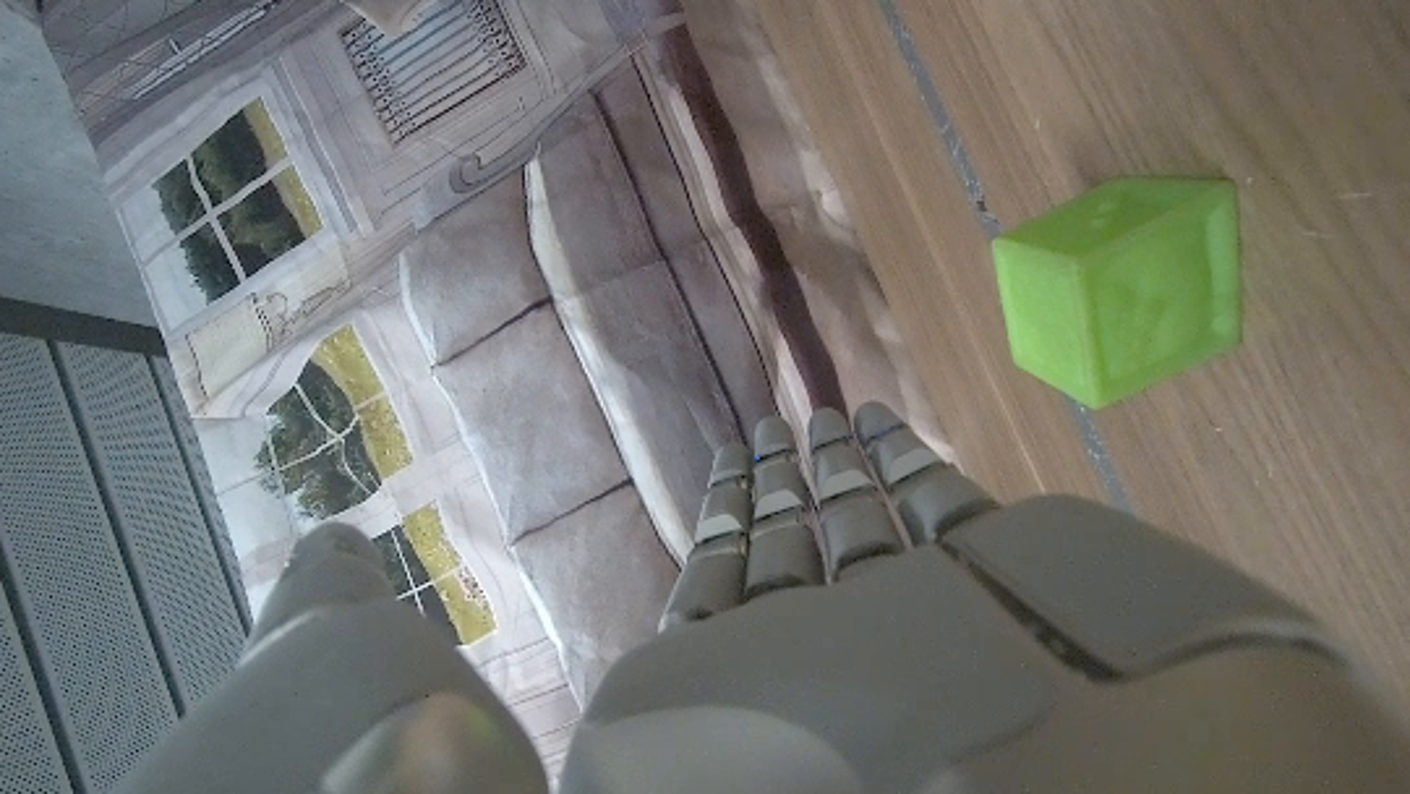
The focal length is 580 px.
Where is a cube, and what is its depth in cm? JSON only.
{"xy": [1121, 288], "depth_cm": 19.6}
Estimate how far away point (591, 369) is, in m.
0.58
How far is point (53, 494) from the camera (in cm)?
115.8
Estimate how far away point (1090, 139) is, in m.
0.24
